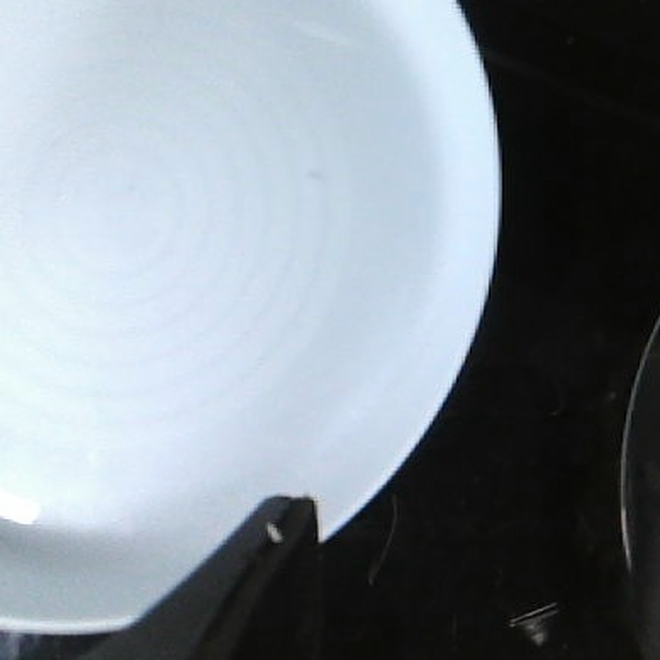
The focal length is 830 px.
Operator: The gripper tips — how far from the plate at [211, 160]? Report lengths in cm. A rough figure will do.
Robot: About 13 centimetres.
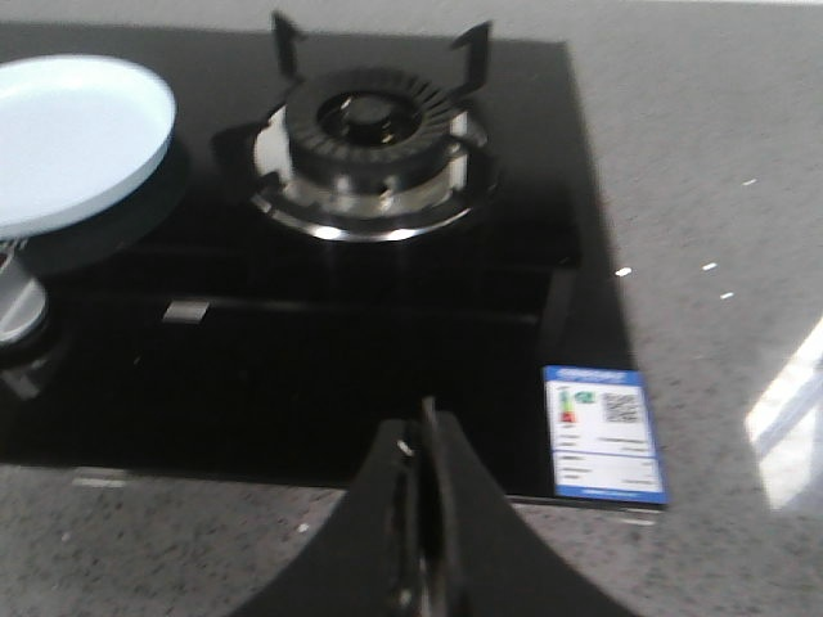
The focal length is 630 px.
Operator: The gripper tips — how far from the plate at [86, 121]? Report lengths in cm. A rough figure will do.
Robot: About 42 centimetres.
